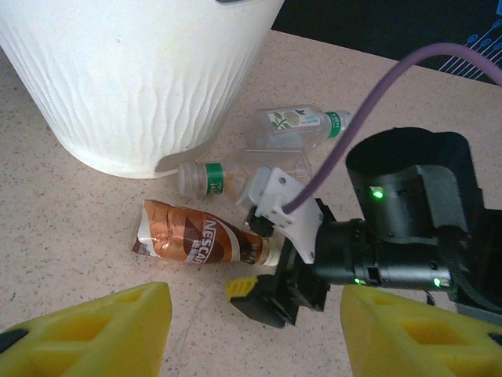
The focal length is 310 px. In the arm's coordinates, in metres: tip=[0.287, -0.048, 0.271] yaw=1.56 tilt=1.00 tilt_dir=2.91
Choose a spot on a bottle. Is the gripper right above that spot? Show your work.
Bottle: pixel (225, 177)
Going straight down, the gripper lands at: (173, 334)
Gap right in the picture: about 0.033 m
Gap up in the picture: about 0.164 m
Picture right, in the arm's axes = (cos(yaw), sin(yaw)) = (cos(1.56), sin(1.56)) = (0.011, 1.000)
Picture up, in the arm's axes = (-sin(yaw), cos(yaw)) = (-1.000, 0.011)
Move = gap right * picture right + gap up * picture up = 0.033 * (0.011, 1.000) + 0.164 * (-1.000, 0.011) = (-0.164, 0.035) m
Goal = tip + move = (0.287, -0.048) + (-0.164, 0.035) = (0.123, -0.013) m
Length of the move = sqrt((-0.164)^2 + 0.035^2) = 0.168 m
Lined up (within 0.02 m)? 0.168 >= 0.02, so no
